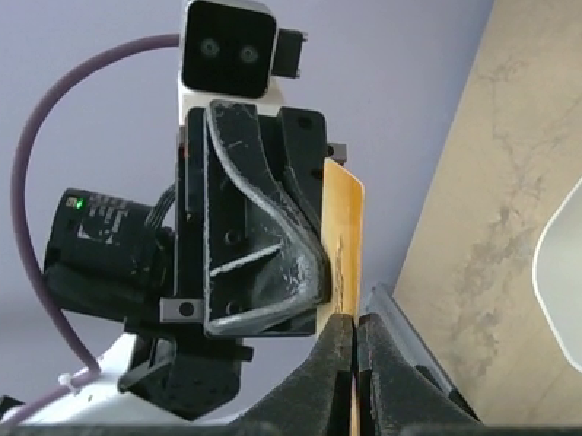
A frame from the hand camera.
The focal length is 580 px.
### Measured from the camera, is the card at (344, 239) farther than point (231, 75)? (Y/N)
N

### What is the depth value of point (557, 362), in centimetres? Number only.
39

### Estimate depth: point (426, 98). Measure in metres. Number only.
0.69

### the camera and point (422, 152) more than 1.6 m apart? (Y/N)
N

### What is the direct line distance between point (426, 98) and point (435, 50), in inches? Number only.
2

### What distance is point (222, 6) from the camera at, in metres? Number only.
0.27

